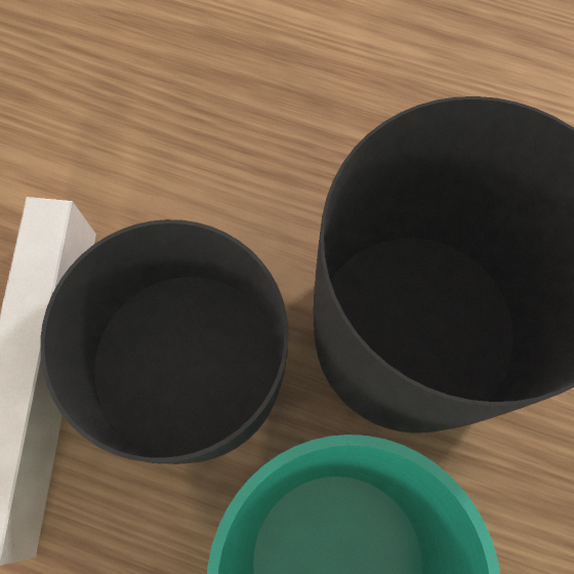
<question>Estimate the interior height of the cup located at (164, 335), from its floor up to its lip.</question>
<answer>60mm.</answer>
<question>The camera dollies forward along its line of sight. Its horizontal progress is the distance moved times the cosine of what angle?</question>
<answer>74 degrees.</answer>
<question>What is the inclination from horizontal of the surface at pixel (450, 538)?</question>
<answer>84 degrees.</answer>
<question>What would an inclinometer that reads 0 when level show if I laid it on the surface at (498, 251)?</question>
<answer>88 degrees.</answer>
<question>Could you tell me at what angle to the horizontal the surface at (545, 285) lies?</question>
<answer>88 degrees.</answer>
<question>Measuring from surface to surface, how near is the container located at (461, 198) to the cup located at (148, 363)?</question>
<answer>10mm.</answer>
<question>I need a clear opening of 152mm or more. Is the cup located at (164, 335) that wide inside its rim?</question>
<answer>Nope.</answer>
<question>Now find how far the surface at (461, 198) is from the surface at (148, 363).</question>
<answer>151mm.</answer>
